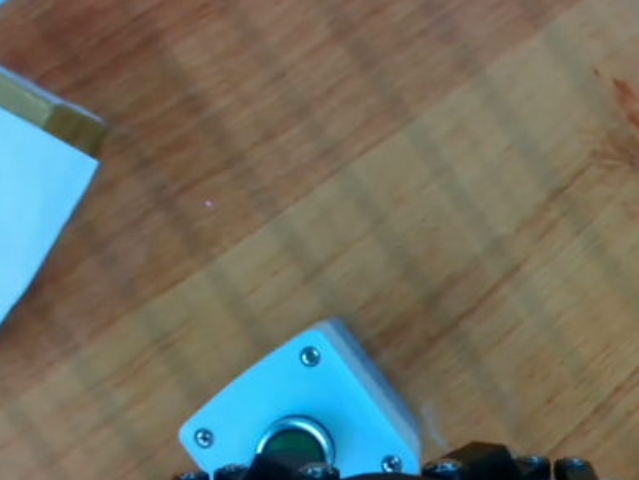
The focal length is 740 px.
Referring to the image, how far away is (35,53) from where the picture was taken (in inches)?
15.22

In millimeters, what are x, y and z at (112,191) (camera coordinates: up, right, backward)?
(24, -102, -380)

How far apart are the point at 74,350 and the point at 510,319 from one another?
21.6 centimetres

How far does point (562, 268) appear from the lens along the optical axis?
1.152 feet

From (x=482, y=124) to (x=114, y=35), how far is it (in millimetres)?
187

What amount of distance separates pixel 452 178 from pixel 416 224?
0.03 metres

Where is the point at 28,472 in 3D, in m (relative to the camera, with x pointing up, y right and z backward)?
(-0.116, -0.144, -0.382)

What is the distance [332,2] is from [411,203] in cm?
10.5

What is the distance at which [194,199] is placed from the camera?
37.5 centimetres

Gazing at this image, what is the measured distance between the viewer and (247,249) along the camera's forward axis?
1.217 ft

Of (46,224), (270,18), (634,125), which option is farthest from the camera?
(270,18)

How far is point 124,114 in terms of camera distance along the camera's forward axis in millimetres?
380

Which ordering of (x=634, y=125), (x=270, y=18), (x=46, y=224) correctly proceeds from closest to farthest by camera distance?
(x=46, y=224) < (x=634, y=125) < (x=270, y=18)

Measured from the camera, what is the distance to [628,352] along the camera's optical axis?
34.6cm

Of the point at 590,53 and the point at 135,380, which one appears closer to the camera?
the point at 590,53

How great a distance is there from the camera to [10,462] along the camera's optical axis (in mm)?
383

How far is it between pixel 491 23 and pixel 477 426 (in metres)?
0.20

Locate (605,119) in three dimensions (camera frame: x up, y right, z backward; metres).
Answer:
(0.058, 0.138, -0.350)

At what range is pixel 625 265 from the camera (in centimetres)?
34.8

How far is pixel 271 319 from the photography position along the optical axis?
14.51 inches

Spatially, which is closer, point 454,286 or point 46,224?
point 46,224
